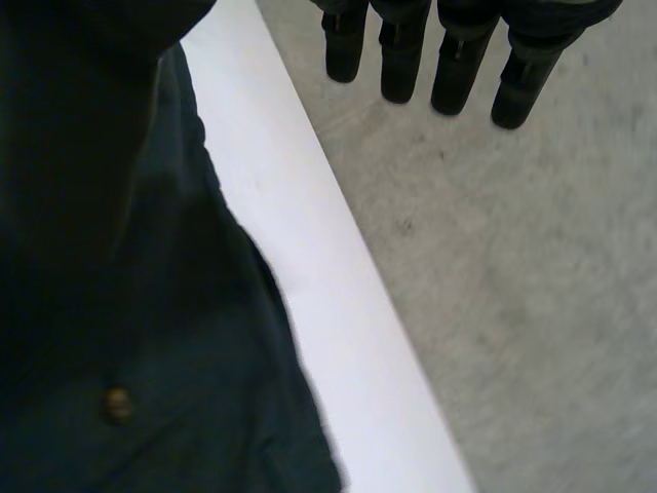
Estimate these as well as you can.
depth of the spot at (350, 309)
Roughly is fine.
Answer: about 20 in
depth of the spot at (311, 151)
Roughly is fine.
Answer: about 25 in
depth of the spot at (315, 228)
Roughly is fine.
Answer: about 20 in
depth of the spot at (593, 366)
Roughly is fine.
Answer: about 21 in
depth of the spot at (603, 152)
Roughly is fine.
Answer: about 21 in
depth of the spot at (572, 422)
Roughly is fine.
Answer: about 22 in
